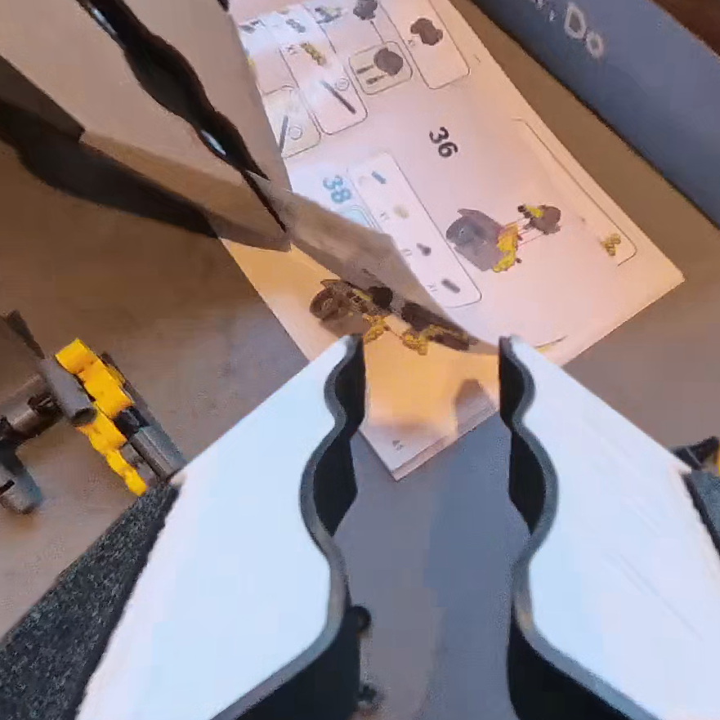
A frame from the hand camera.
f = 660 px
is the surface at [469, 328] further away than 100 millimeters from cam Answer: Yes.
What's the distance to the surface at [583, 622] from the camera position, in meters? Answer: I'd say 0.069 meters.
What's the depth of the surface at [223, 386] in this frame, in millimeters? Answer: Roughly 225 millimeters from the viewpoint.
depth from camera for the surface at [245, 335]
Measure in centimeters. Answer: 23.2 centimeters, roughly.
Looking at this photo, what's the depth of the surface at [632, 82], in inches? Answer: 9.0 inches, roughly.
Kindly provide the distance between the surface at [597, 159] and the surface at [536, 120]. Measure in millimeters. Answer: They're about 28 millimeters apart.
